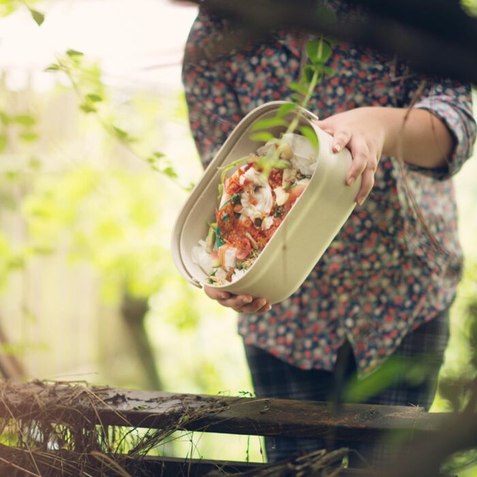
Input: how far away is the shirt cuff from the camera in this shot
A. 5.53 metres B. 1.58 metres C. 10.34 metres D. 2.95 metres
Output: B.
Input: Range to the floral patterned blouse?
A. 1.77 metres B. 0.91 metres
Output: A.
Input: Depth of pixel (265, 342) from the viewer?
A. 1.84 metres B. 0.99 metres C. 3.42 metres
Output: A.
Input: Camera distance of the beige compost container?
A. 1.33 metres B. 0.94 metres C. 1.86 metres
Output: A.
